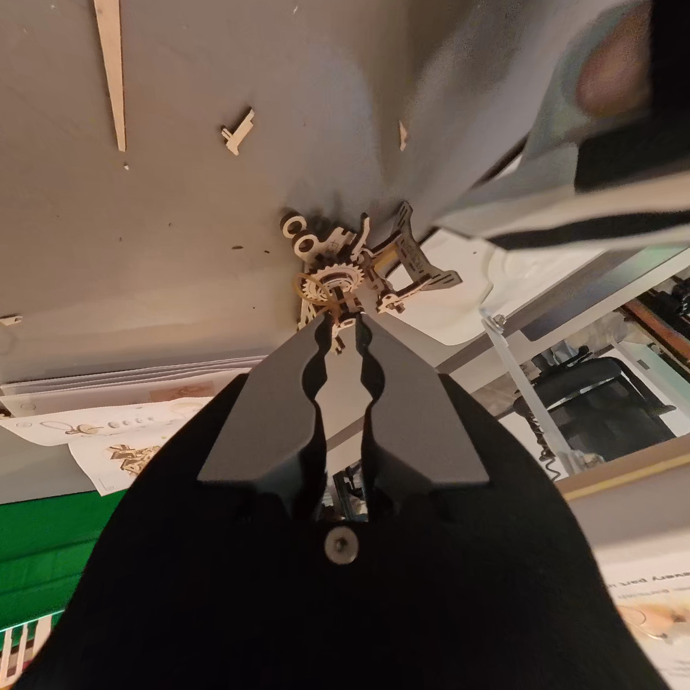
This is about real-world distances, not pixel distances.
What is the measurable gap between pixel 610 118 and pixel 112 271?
19.7 centimetres

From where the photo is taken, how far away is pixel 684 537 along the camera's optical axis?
0.112 metres

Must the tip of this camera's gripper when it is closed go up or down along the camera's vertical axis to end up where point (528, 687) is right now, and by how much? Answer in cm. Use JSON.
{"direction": "down", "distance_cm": 5.8}

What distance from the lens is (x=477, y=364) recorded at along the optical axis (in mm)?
401

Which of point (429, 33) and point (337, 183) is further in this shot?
point (337, 183)

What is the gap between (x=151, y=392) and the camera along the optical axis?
0.204 metres

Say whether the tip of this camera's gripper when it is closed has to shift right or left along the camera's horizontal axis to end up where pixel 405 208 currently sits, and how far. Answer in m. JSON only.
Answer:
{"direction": "right", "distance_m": 0.033}

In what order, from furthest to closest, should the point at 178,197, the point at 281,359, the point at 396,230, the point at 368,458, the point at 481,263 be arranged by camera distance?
the point at 481,263, the point at 396,230, the point at 178,197, the point at 281,359, the point at 368,458

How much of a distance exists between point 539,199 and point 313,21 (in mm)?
95

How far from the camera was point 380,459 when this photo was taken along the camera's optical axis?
0.070 metres

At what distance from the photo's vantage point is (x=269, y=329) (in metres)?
0.208

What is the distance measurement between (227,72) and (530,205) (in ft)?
0.367

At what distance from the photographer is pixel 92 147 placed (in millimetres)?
103

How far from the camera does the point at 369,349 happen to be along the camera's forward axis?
0.346 ft

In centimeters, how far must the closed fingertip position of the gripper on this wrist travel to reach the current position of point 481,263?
13.1

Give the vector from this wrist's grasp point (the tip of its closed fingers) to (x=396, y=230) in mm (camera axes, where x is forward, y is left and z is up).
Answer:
(10, -29, 50)

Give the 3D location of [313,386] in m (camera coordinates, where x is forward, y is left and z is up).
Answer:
(0.097, 0.011, -0.014)

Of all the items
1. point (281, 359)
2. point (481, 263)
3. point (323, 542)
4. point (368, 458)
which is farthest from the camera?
point (481, 263)

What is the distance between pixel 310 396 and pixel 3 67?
0.130m

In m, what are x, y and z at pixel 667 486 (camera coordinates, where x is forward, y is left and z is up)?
(0.122, -0.136, -0.060)

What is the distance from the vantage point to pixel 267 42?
96 millimetres

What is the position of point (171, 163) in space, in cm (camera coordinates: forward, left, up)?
(11.4, 6.8, 7.1)

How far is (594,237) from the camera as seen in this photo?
0.121 m

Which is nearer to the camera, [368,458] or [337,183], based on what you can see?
[368,458]

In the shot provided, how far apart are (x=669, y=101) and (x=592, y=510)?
0.158 m

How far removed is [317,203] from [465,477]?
0.446ft

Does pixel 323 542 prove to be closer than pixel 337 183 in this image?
Yes
